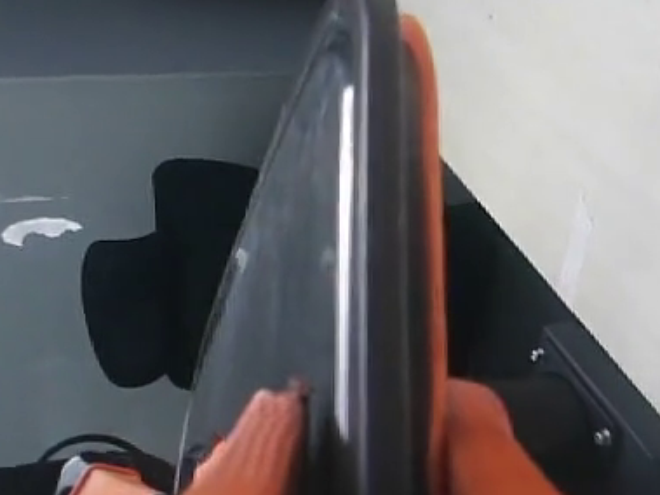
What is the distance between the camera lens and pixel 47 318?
165.2 centimetres

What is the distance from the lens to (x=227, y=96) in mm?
1560

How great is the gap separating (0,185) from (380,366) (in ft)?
5.129

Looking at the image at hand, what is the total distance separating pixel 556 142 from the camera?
53.0 cm

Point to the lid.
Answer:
(345, 189)

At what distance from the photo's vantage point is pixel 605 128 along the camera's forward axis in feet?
1.553

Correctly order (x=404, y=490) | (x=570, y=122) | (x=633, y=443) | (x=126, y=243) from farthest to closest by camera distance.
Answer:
1. (x=126, y=243)
2. (x=570, y=122)
3. (x=633, y=443)
4. (x=404, y=490)

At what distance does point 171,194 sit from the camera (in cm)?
134.1

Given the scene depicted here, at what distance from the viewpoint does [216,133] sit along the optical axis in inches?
62.13

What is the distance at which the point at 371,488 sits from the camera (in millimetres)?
86

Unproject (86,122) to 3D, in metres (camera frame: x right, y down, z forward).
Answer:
(-0.426, -0.219, 1.527)

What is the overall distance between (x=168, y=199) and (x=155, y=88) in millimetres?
283

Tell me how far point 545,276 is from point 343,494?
0.483 meters

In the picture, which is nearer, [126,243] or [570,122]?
[570,122]

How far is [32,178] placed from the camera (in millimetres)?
1545

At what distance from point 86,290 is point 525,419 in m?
1.046

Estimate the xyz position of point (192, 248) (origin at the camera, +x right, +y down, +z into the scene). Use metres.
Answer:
(-0.219, 0.001, 1.381)

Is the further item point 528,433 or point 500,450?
point 528,433
